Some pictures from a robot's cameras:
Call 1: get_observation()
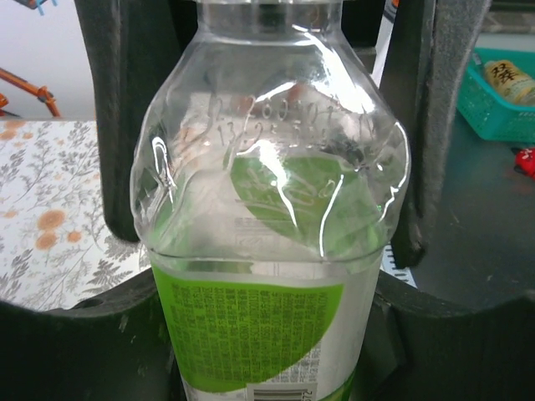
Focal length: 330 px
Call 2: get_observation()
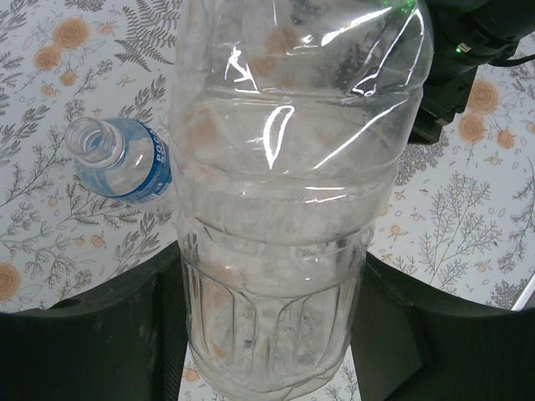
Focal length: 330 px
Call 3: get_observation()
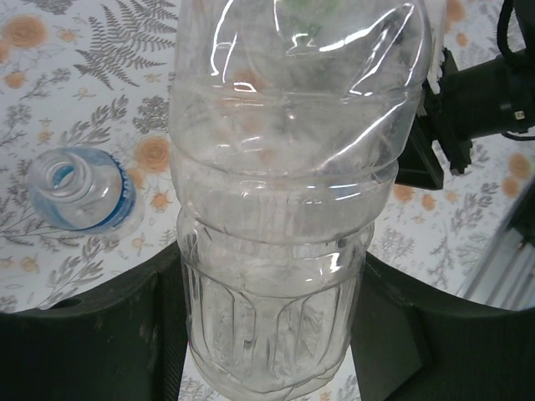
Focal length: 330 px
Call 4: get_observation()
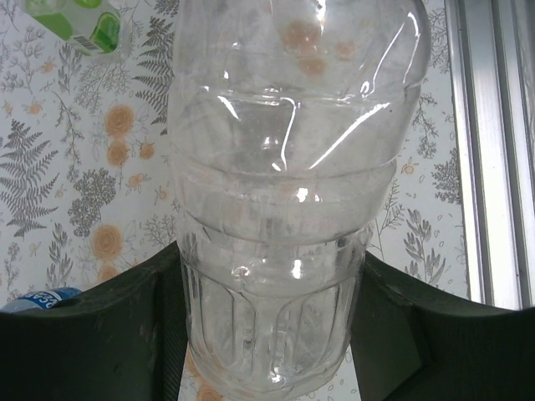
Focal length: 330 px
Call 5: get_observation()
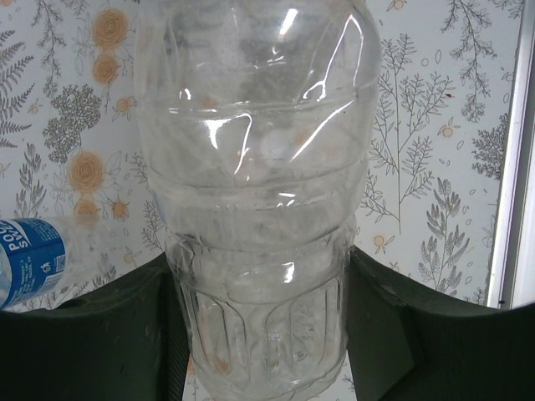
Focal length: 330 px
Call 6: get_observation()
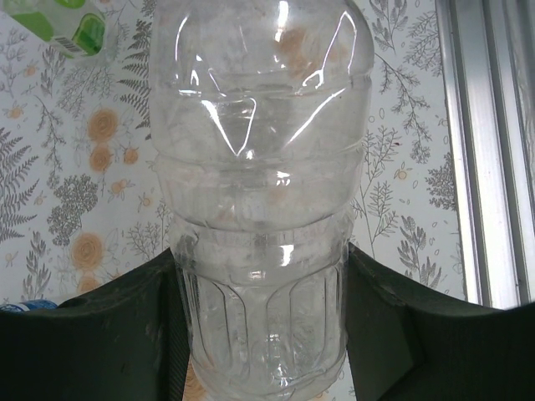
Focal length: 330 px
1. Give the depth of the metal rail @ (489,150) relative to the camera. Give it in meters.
0.296
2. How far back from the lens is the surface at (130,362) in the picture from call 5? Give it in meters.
0.076
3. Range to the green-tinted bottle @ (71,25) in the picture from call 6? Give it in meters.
0.332
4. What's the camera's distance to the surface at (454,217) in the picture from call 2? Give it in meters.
0.347
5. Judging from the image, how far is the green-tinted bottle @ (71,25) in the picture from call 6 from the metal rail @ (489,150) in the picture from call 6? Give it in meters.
0.427
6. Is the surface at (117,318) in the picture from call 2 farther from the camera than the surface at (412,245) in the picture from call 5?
Nope.
